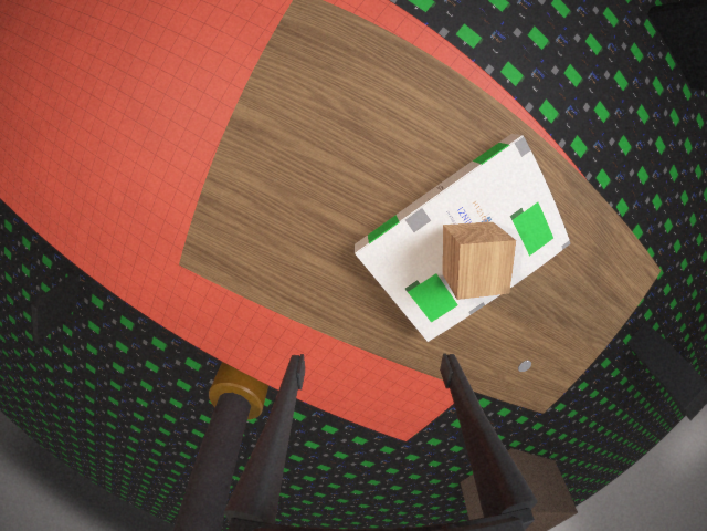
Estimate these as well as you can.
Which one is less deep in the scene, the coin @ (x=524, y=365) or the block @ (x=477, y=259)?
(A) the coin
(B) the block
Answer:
B
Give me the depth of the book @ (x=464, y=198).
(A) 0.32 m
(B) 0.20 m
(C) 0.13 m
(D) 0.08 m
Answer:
A
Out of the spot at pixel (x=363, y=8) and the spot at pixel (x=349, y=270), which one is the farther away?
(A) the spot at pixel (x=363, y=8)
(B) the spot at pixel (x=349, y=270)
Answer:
B
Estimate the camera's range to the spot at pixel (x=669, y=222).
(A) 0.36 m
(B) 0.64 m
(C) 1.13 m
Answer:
C
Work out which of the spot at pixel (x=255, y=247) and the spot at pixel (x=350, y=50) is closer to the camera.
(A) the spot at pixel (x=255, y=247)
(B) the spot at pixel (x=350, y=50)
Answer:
B
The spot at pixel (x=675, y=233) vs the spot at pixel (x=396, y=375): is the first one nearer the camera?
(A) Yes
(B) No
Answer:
B
